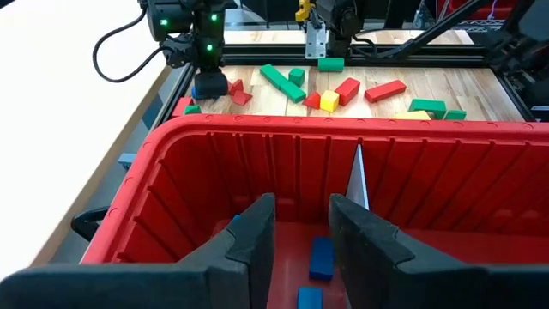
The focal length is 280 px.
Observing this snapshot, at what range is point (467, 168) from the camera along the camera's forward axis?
29.5cm

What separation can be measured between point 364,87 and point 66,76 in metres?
0.710

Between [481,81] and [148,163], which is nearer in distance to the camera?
[148,163]

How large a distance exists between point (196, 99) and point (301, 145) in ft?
1.351

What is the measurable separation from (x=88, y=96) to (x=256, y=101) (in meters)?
0.372

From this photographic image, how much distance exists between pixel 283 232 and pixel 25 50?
87.4 centimetres

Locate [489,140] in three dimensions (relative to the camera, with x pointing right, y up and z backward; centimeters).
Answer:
(20.8, 1.6, -26.9)

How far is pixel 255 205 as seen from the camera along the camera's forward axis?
9.4cm

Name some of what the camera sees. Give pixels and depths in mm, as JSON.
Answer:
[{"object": "red bin", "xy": [480, 185], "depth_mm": 314}]

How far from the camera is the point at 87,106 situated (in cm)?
58.6

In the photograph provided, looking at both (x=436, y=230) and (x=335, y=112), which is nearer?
(x=436, y=230)

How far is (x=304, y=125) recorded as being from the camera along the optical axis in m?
0.286

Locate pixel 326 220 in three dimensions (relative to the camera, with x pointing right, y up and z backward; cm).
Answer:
(7.3, -9.3, -40.8)

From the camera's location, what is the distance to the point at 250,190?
368 millimetres

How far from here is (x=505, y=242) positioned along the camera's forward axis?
385 mm

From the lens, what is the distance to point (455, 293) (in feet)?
0.136

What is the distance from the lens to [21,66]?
2.305 ft

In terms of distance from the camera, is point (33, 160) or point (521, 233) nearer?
point (521, 233)
